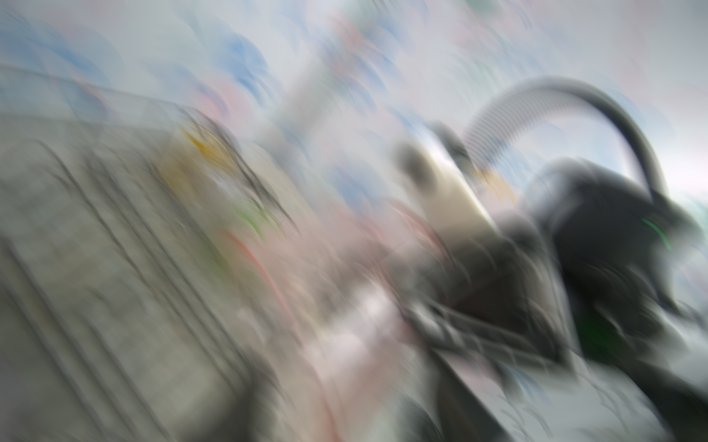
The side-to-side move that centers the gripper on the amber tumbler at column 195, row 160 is 233 mm left.
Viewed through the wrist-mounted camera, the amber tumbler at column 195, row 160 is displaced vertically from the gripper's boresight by 1 mm up.
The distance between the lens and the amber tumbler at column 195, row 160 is 387 mm.
